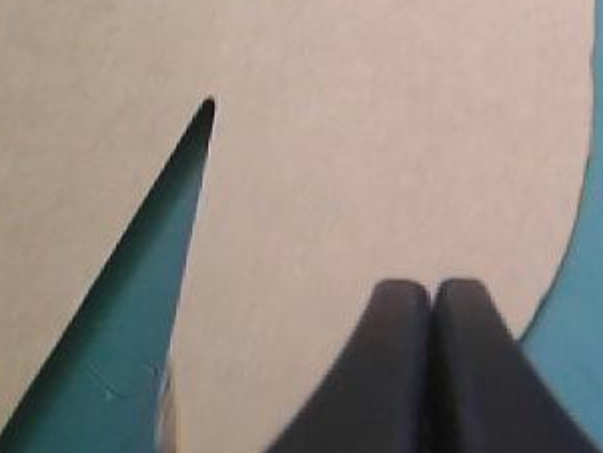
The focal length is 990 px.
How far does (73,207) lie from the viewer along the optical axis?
25.4cm

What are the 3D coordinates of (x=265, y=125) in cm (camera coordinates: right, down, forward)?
(-0.9, -2.6, 25.7)

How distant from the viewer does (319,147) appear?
0.25m

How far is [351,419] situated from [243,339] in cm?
15.3

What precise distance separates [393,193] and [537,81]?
0.05 m

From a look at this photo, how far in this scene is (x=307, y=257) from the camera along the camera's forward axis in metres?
0.24

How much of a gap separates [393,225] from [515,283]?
3.3 cm

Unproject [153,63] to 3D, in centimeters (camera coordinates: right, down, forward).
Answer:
(-3.9, -4.3, 26.5)

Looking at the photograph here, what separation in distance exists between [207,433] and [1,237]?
0.230ft

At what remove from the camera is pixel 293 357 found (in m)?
0.24

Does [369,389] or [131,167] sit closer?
[369,389]

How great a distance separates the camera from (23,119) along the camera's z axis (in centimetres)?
26.3

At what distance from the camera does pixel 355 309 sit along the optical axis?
240 mm

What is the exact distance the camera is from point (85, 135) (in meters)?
0.26

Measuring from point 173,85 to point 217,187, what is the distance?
0.104ft

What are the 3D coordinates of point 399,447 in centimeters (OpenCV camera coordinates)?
(0.8, 1.8, 8.5)

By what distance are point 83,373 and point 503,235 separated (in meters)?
0.10

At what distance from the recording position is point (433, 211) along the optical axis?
9.71 inches

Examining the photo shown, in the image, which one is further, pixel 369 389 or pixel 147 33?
pixel 147 33

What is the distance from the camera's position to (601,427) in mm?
227

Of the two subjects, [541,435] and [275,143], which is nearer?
[541,435]
